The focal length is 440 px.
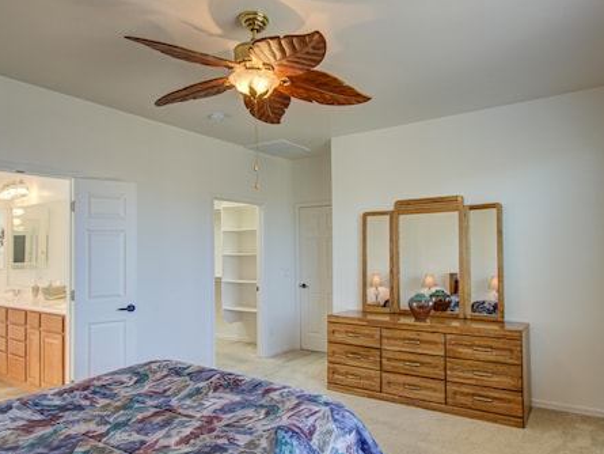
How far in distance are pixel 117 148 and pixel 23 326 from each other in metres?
2.04

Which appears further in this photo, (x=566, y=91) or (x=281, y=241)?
(x=281, y=241)

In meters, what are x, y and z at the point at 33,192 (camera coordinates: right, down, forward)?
(-3.30, -0.43, 5.48)

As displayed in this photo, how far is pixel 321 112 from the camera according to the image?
13.2 feet

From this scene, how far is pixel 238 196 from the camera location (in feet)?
17.2

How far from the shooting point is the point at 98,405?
6.53 feet

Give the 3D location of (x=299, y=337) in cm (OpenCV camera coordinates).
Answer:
(-3, 154, 617)

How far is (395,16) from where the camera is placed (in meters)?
2.41

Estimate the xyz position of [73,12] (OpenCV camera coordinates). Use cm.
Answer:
(-122, -114, 236)

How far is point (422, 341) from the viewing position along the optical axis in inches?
152

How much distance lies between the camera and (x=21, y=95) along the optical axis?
3.33 metres

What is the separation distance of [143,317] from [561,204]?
3853 mm

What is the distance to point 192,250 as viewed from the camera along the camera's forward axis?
184 inches

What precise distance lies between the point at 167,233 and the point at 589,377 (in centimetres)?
397

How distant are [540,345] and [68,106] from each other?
14.6ft

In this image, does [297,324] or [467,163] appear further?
[297,324]

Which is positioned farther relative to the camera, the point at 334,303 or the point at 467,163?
the point at 334,303

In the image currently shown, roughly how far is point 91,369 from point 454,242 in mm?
3345

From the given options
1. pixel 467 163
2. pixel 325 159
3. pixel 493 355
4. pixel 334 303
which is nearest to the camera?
pixel 493 355

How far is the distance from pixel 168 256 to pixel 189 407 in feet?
8.70

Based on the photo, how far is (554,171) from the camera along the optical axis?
12.3 feet

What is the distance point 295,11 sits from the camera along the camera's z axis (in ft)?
7.68

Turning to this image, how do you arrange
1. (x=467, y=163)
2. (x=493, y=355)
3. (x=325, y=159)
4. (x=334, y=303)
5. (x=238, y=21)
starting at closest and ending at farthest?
1. (x=238, y=21)
2. (x=493, y=355)
3. (x=467, y=163)
4. (x=334, y=303)
5. (x=325, y=159)
